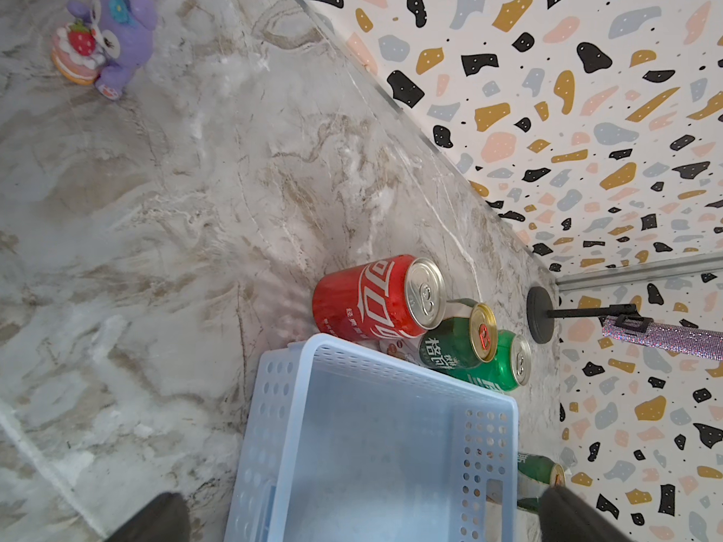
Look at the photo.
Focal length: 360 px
Is the red can seen at (381, 299) small enough across to fit a 8 centimeters opening? True or false?
True.
What size is the red can seen at (381, 299) along its longest edge? (in cm) Leave out the unit.
12.0
Which of the bright green can seen at (504, 374) and the red can seen at (381, 299) is the camera farther from?
bright green can
